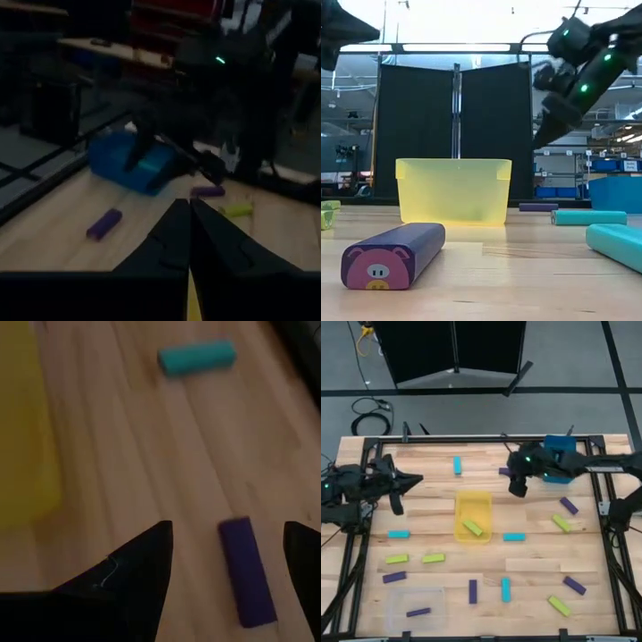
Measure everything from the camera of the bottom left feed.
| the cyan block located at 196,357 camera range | 0.278 metres |
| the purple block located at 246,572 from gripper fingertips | 0.111 metres |
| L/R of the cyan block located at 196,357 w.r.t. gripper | left |
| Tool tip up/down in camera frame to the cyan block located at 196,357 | up |
